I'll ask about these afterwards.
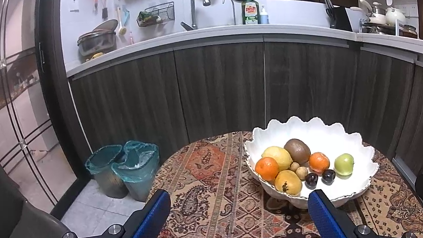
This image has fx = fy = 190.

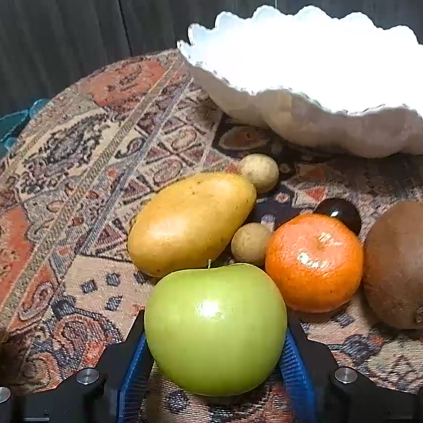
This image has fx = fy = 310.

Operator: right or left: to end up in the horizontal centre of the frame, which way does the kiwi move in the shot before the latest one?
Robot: left
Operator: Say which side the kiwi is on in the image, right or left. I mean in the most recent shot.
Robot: right
